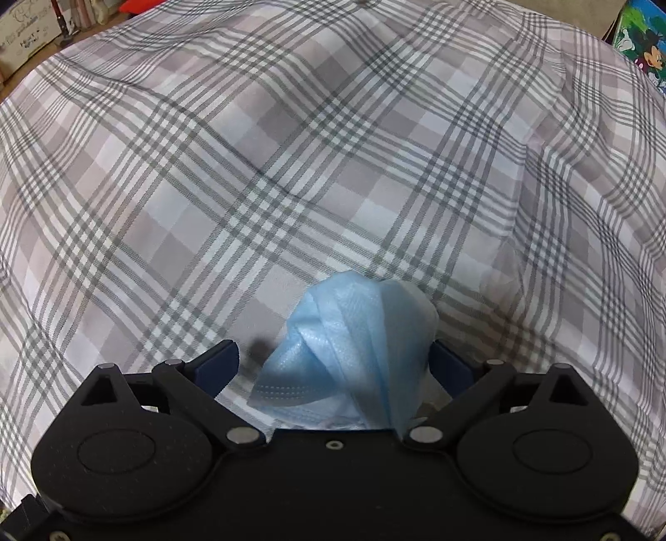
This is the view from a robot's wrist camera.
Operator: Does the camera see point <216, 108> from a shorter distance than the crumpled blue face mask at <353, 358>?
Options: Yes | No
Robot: No
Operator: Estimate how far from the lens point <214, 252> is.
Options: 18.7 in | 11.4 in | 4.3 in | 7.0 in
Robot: 7.0 in
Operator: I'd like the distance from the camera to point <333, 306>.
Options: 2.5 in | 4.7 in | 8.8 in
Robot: 4.7 in
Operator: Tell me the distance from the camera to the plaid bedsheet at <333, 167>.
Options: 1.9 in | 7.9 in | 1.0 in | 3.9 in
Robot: 7.9 in
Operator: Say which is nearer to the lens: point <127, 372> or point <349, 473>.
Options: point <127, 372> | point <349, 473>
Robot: point <349, 473>
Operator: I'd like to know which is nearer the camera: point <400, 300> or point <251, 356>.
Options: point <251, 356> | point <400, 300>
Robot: point <400, 300>
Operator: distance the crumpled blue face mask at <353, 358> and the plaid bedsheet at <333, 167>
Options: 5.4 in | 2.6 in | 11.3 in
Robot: 5.4 in
